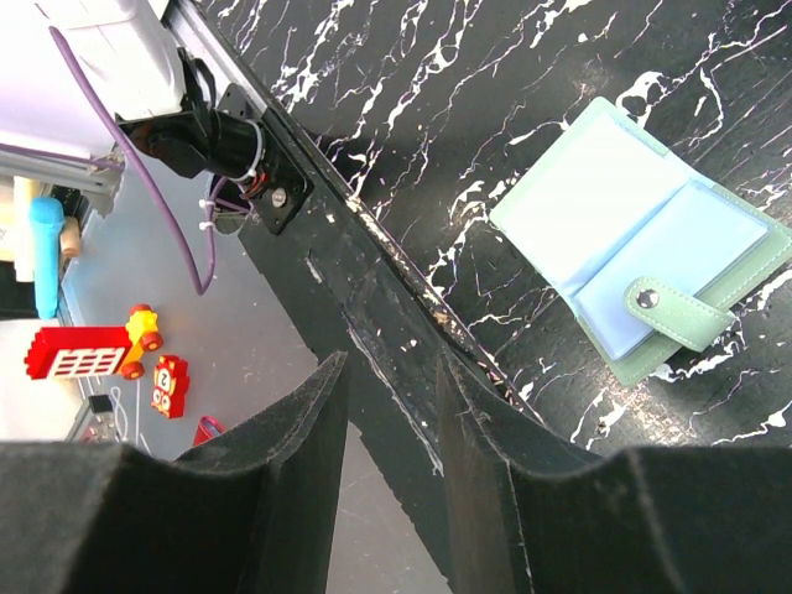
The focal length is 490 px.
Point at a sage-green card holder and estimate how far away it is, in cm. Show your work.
Pixel: (647, 248)
Endpoints: (571, 310), (698, 173)
Apparent size = sqrt((698 - 571)**2 + (310 - 173)**2) = 187 px
Actual size ~ 10.3 cm
Distance = focal length * actual size / apparent size = 490 * 10.3 / 187 = 27.0 cm
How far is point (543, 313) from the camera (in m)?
0.325
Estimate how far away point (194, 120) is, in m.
0.413
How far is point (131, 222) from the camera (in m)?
0.705
